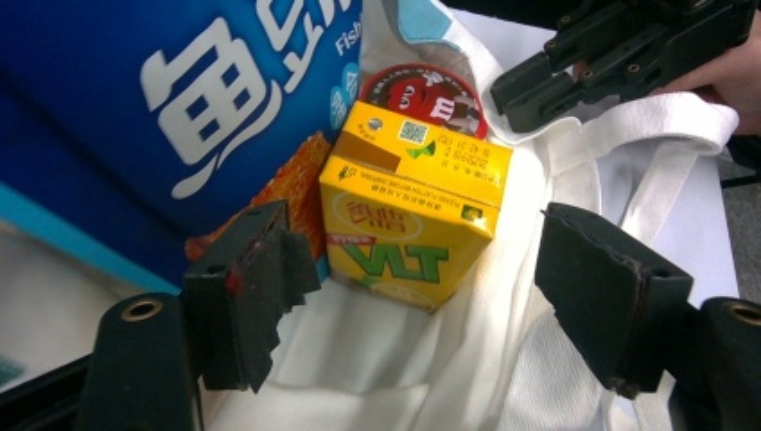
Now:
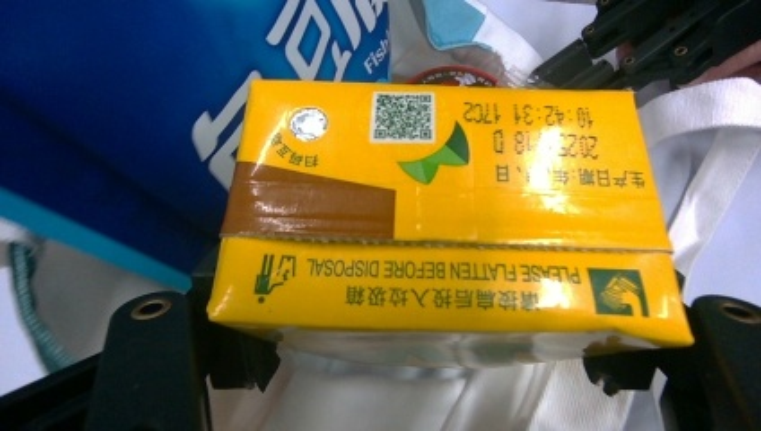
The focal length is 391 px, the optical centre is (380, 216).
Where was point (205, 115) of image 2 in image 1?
[159, 56]
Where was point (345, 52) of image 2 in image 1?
[317, 27]
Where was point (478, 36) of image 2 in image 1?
[446, 36]
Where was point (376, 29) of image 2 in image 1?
[349, 9]
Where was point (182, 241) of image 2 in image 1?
[117, 209]
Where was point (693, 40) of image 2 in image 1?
[645, 59]
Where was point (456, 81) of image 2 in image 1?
[424, 78]
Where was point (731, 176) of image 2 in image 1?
[667, 193]
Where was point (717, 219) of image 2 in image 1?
[656, 232]
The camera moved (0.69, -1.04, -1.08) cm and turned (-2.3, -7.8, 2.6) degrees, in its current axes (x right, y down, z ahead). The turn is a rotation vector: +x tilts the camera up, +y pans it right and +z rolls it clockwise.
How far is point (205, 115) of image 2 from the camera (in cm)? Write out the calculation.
Match in image 1: (159, 56)
Lens distortion: small
Without the rotation = (159, 56) rotated by (2.3, 7.8, -2.6) degrees = (215, 57)
Shift in y = 57 - 115 = -58 px
Pixels from centre = 57 - 216 = -159 px
Depth = (focal length · move down - pixels from centre · move ahead) / shift = (391 · (-1.04) - (-159) · (-1.08)) / (-58) = (-406.64 - 171.72) / (-58) = -578.36 / (-58) = 10.0 cm
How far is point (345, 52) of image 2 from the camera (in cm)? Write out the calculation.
Match in image 1: (317, 27)
Lens distortion: small
Without the rotation = (317, 27) rotated by (2.3, 7.8, -2.6) degrees = (361, 12)
Shift in y = 12 - 52 = -40 px
Pixels from centre = 12 - 216 = -204 px
Depth = (focal length · move down - pixels from centre · move ahead) / shift = (391 · (-1.04) - (-204) · (-1.08)) / (-40) = (-406.64 - 220.32) / (-40) = -626.96 / (-40) = 15.7 cm
